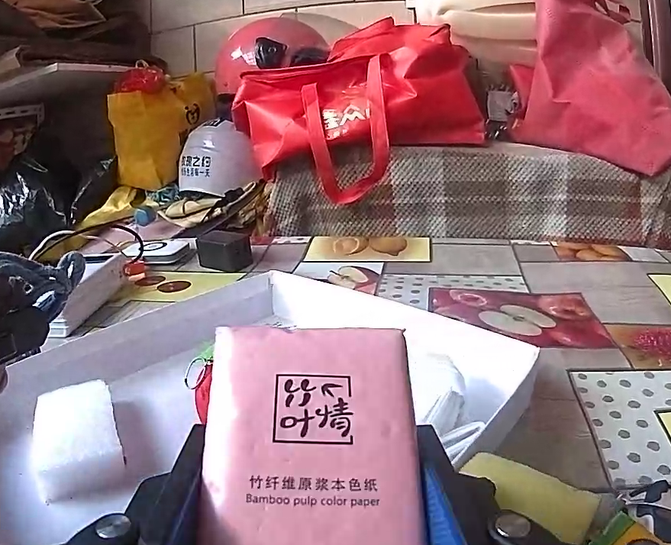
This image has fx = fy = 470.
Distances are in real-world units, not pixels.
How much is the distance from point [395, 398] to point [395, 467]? 1.7 cm
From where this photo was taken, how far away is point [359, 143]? 71.8 cm
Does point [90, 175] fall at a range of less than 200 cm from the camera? Yes
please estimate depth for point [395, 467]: 9.5 cm
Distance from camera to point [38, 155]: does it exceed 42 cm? Yes
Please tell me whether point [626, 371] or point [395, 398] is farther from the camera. Point [626, 371]
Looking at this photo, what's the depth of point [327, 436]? 9.7 cm
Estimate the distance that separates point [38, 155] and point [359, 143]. 80.3 cm
